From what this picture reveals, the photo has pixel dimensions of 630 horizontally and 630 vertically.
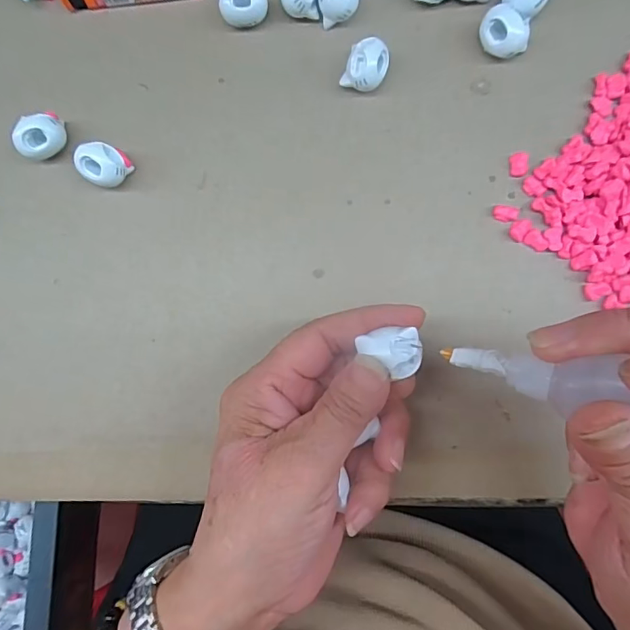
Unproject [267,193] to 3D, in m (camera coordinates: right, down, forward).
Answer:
(-0.026, -0.066, 0.265)

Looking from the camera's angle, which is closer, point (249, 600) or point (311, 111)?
point (249, 600)

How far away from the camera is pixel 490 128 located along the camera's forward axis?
26.4 centimetres

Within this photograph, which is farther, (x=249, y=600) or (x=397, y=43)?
(x=397, y=43)

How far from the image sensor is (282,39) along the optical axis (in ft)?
0.901

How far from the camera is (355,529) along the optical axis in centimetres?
20.1

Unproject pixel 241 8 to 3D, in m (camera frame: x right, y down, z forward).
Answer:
(-0.040, -0.166, 0.265)

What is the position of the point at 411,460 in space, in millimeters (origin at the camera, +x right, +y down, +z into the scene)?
(49, 74, 249)

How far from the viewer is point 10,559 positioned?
17.88 inches

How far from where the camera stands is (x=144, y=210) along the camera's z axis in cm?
26.6

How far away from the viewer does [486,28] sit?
0.848 ft

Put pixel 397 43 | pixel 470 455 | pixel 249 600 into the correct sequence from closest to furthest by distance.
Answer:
pixel 249 600 < pixel 470 455 < pixel 397 43

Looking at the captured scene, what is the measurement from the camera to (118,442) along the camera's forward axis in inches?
10.02

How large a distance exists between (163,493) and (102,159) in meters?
0.176

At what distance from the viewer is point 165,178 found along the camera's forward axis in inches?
10.51

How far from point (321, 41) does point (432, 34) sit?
6.2 cm

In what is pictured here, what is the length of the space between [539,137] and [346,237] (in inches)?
4.48

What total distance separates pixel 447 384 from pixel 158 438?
15.1cm

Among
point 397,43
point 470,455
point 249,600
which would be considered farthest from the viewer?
point 397,43

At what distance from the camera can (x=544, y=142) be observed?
0.849 feet

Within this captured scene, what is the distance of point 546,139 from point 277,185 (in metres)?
0.144

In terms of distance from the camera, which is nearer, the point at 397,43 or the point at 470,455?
the point at 470,455

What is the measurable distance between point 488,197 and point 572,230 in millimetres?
43
